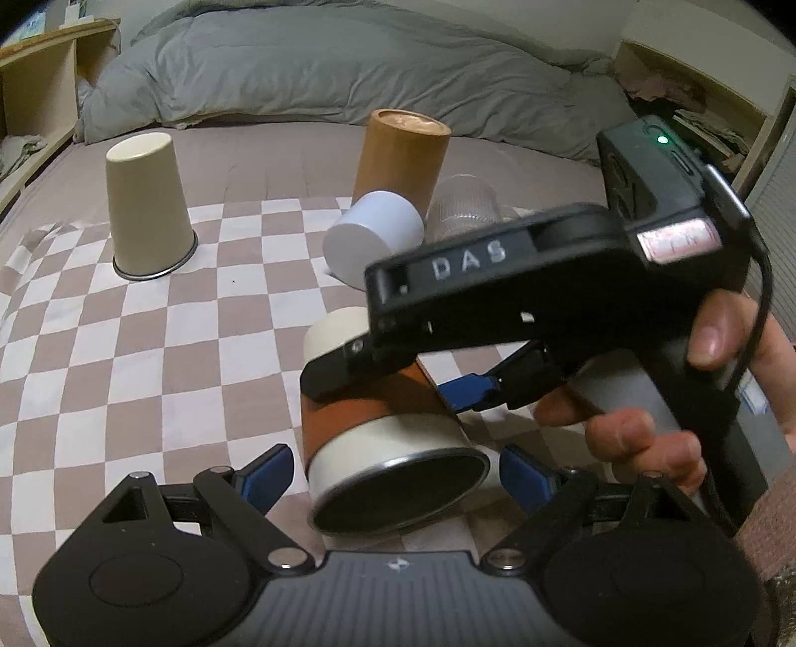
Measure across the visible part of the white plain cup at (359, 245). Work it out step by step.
Actual size ≈ 8.2 cm
Edges: (330, 269), (411, 204)
Apparent size = √((411 - 330)² + (269 - 204)²) = 104 px
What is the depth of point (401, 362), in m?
0.127
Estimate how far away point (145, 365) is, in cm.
20.5
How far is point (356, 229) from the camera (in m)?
0.248
